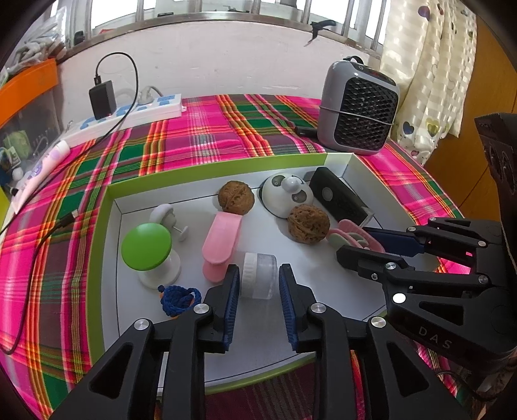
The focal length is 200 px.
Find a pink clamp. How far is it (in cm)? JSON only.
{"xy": [223, 241], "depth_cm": 11.8}
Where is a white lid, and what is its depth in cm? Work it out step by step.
Location: (260, 275)
Edges: (259, 299), (260, 253)
Span in pixels = √((260 − 259)² + (299 − 253)²) = 46 px
Real span ≈ 2.6 cm
Distance = focal length × real span ÷ span in pixels = 200 × 2.6 ÷ 46 = 11.3 cm
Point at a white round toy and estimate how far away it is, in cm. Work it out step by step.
Location: (286, 193)
Edges: (263, 205), (305, 181)
Span in pixels = √((305 − 263)² + (205 − 181)²) = 48 px
Real span ≈ 4.1 cm
Distance = focal length × real span ÷ span in pixels = 200 × 4.1 ÷ 48 = 17.1 cm
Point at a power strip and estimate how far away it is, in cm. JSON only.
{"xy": [129, 113], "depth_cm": 24.8}
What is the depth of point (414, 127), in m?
0.483
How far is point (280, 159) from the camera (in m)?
0.166
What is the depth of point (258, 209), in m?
0.168
